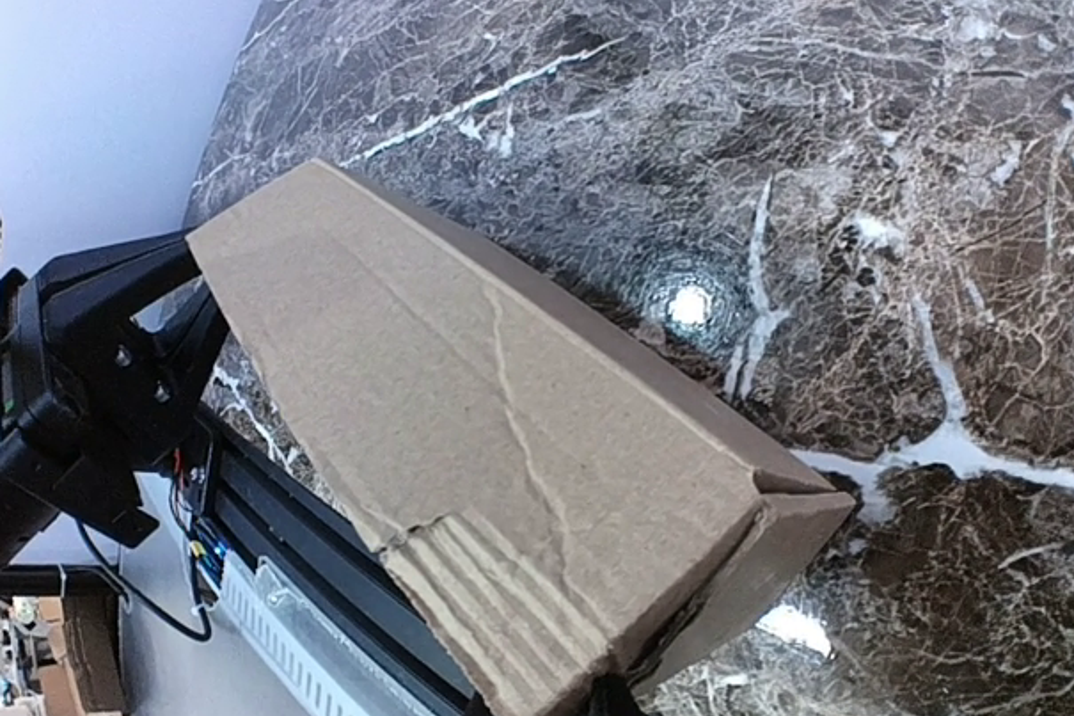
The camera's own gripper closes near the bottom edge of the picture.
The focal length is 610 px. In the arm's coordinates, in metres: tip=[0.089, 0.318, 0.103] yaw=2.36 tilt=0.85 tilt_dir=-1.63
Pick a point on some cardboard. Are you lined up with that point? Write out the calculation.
Cardboard: pixel (558, 493)
Spot straight below the gripper: (745, 604)
Error right in the image ≈ 0.005 m, after correcting for the viewing angle (in raw pixels, the point is left of the landing spot)
Error up in the image ≈ 0.036 m
Image right, in the arm's axes = (cos(yaw), sin(yaw)) = (cos(2.36), sin(2.36)) = (-0.710, 0.704)
Image up, in the arm's axes = (-sin(yaw), cos(yaw)) = (-0.704, -0.710)
Move = error right × image right + error up × image up = 0.005 × (-0.710, 0.704) + 0.036 × (-0.704, -0.710) = (-0.029, -0.022) m
Goal = tip + move = (0.089, 0.318) + (-0.029, -0.022) = (0.060, 0.296) m
Distance to move = √((-0.029)² + (-0.022)²) = 0.036 m
Lined up (within 0.02 m)? 0.036 ≥ 0.02, so no
